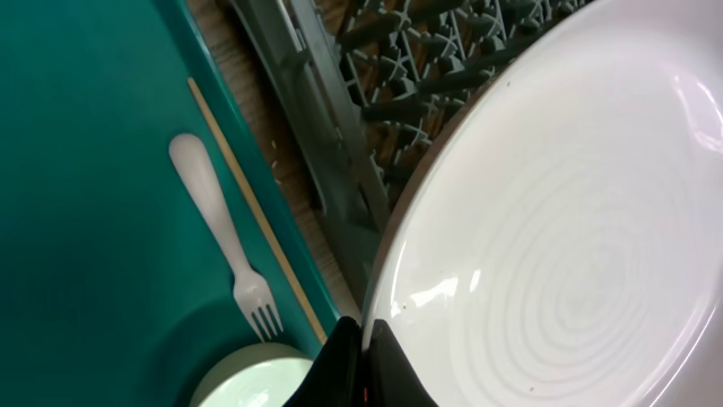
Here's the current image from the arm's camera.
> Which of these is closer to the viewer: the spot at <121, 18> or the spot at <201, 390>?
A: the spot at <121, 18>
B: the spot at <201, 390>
A
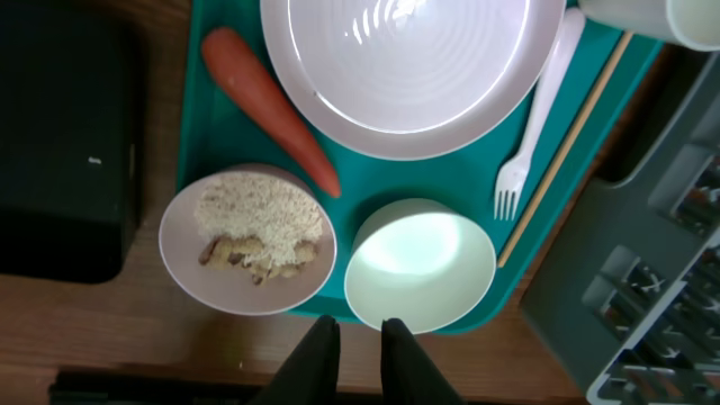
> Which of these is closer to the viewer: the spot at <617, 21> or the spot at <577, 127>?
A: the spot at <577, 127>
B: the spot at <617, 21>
B
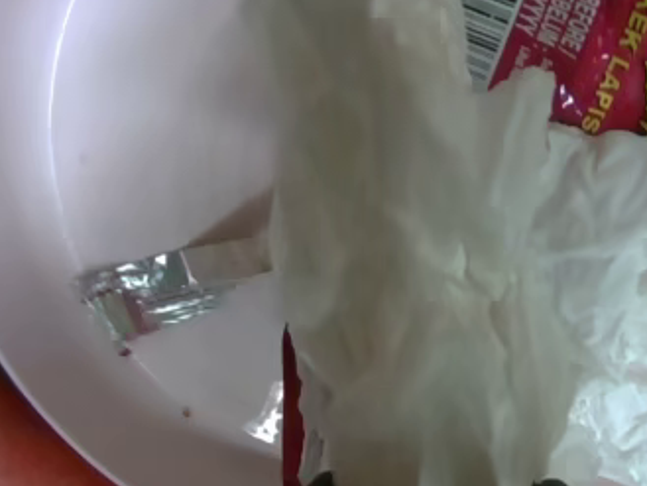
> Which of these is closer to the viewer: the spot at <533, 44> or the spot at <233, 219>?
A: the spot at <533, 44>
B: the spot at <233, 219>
A
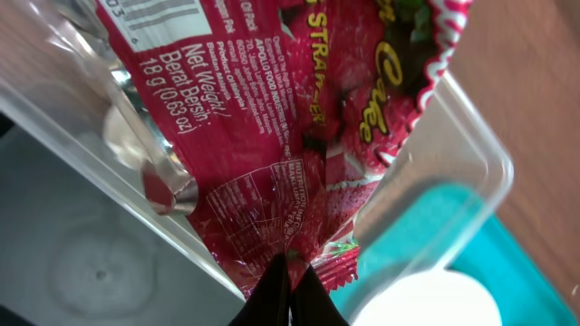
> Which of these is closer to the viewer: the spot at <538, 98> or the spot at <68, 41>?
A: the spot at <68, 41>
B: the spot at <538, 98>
A
